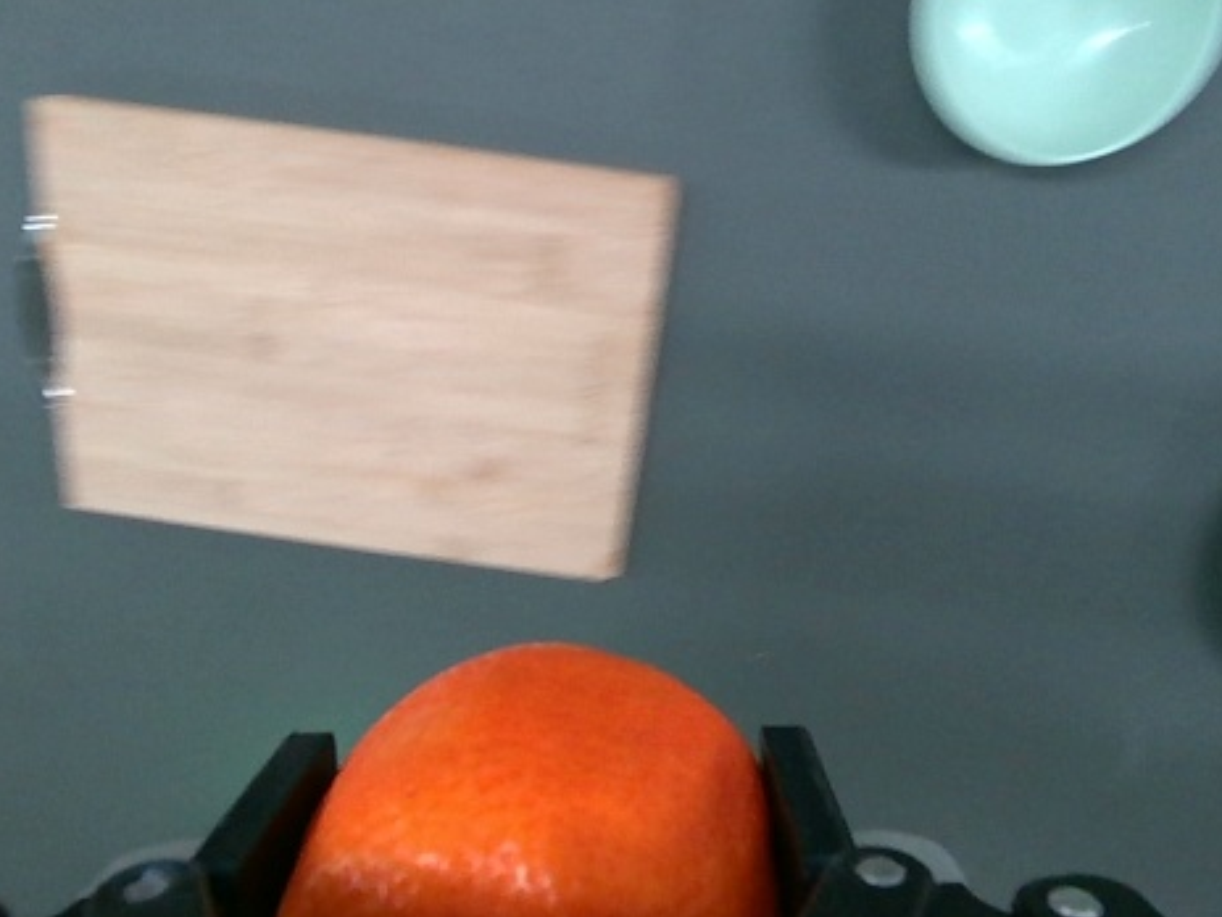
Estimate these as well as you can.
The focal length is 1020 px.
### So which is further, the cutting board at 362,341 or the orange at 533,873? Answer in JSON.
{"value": "cutting board"}

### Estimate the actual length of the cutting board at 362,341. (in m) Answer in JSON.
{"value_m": 0.337}

